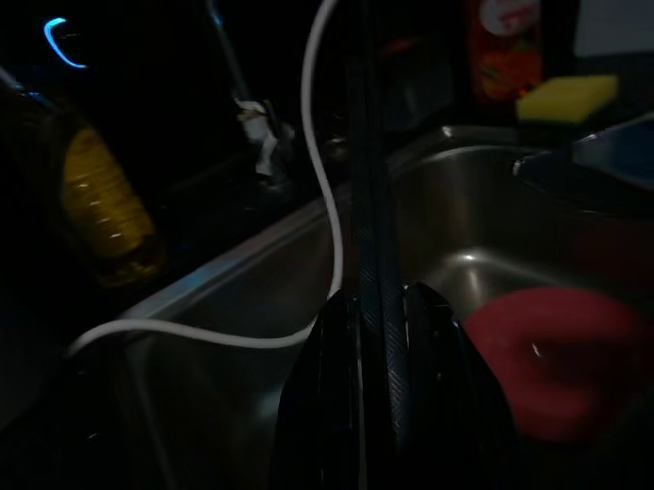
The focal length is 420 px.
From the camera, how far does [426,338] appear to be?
83 mm

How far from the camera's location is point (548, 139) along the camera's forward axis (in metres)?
0.494

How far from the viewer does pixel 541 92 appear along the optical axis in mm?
480

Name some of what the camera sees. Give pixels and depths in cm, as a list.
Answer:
- rod [371, 153]: 11.5 cm
- oil bottle [107, 204]: 43.6 cm

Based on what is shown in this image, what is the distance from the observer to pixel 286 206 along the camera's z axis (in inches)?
20.38

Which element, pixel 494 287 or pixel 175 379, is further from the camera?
pixel 494 287

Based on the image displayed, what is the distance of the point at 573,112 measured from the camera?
447 mm

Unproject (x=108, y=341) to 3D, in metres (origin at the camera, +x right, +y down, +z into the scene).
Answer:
(-0.207, 0.093, 0.386)

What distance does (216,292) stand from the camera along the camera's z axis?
0.458 m

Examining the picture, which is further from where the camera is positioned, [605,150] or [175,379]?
[175,379]

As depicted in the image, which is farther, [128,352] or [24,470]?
[128,352]

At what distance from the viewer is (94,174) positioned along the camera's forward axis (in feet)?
1.387

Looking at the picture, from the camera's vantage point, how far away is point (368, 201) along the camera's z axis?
10.7cm

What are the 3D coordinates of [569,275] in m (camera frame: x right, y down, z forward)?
(0.312, 0.043, 0.538)

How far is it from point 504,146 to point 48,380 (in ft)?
1.807

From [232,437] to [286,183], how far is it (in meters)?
0.310

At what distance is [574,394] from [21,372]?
1.677 feet

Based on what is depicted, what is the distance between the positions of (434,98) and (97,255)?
19.50 inches
